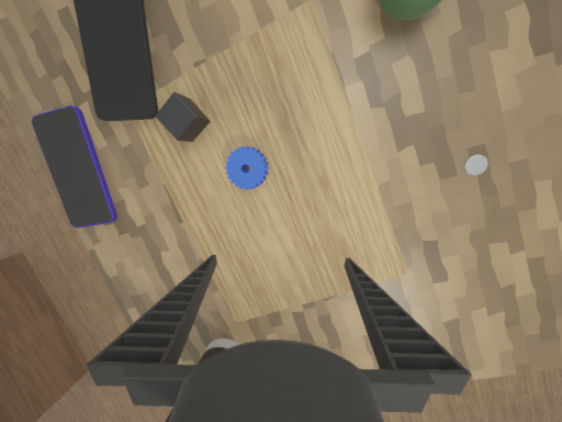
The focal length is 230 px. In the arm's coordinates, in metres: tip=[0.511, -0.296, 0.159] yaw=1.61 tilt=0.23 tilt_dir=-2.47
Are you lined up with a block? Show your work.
Block: at (182, 118)
Where the gripper would land: (293, 224)
Offset right in the image ≈ -0.108 m
Offset up in the image ≈ 0.109 m
Image right, in the arm's axes = (cos(yaw), sin(yaw)) = (cos(1.61), sin(1.61)) = (-0.039, 0.999)
Image up, in the arm's axes = (-sin(yaw), cos(yaw)) = (-0.999, -0.039)
Move = offset right × image right + offset up × image up = -0.108 × (-0.039, 0.999) + 0.109 × (-0.999, -0.039) = (-0.105, -0.112) m
Target = tip + move = (0.511, -0.296) + (-0.105, -0.112) = (0.406, -0.408) m
Distance to move = √((-0.105)² + (-0.112)²) = 0.154 m
Lined up (within 0.02 m)? 0.154 ≥ 0.02, so no
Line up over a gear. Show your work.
Gear: at (240, 169)
Where the gripper would land: (293, 224)
Offset right in the image ≈ -0.056 m
Offset up in the image ≈ 0.061 m
Image right, in the arm's axes = (cos(yaw), sin(yaw)) = (cos(1.61), sin(1.61)) = (-0.039, 0.999)
Image up, in the arm's axes = (-sin(yaw), cos(yaw)) = (-0.999, -0.039)
Move = offset right × image right + offset up × image up = -0.056 × (-0.039, 0.999) + 0.061 × (-0.999, -0.039) = (-0.059, -0.058) m
Target = tip + move = (0.511, -0.296) + (-0.059, -0.058) = (0.452, -0.354) m
Distance to move = √((-0.059)² + (-0.058)²) = 0.083 m
Lined up to begin with (within 0.02 m)? 0.083 ≥ 0.02, so no
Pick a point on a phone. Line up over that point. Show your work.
Phone: at (117, 58)
Where the gripper would land: (293, 224)
Offset right in the image ≈ -0.188 m
Offset up in the image ≈ 0.171 m
Image right, in the arm's axes = (cos(yaw), sin(yaw)) = (cos(1.61), sin(1.61)) = (-0.039, 0.999)
Image up, in the arm's axes = (-sin(yaw), cos(yaw)) = (-0.999, -0.039)
Move = offset right × image right + offset up × image up = -0.188 × (-0.039, 0.999) + 0.171 × (-0.999, -0.039) = (-0.163, -0.194) m
Target = tip + move = (0.511, -0.296) + (-0.163, -0.194) = (0.348, -0.490) m
Distance to move = √((-0.163)² + (-0.194)²) = 0.253 m
Lined up to begin with (within 0.02 m)? 0.253 ≥ 0.02, so no
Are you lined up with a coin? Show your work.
Coin: at (475, 164)
Where the gripper would land: (293, 224)
Offset right in the image ≈ 0.174 m
Offset up in the image ≈ 0.072 m
Image right, in the arm's axes = (cos(yaw), sin(yaw)) = (cos(1.61), sin(1.61)) = (-0.039, 0.999)
Image up, in the arm's axes = (-sin(yaw), cos(yaw)) = (-0.999, -0.039)
Move = offset right × image right + offset up × image up = 0.174 × (-0.039, 0.999) + 0.072 × (-0.999, -0.039) = (-0.079, 0.171) m
Target = tip + move = (0.511, -0.296) + (-0.079, 0.171) = (0.432, -0.125) m
Distance to move = √((-0.079)² + 0.171²) = 0.188 m
Lined up (within 0.02 m)? 0.188 ≥ 0.02, so no
